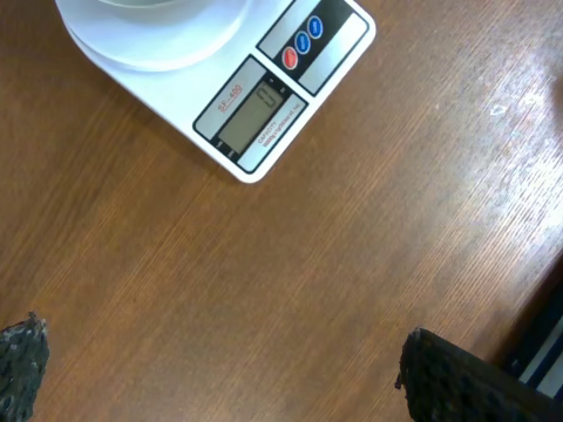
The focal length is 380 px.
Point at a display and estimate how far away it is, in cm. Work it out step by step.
Location: (259, 107)
Edge pixels: (229, 145), (273, 89)
Span in the image = sqrt((273 - 229)^2 + (145 - 89)^2) = 71 px
True span ≈ 5.2 cm
Depth = focal length * true span / span in the image = 380 * 5.2 / 71 = 27.8 cm
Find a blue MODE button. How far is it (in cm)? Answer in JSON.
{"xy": [314, 21], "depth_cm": 27.3}
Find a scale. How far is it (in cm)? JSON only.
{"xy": [233, 65], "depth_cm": 27.1}
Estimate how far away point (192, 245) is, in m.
0.290
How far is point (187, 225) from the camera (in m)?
0.291
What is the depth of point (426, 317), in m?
0.284
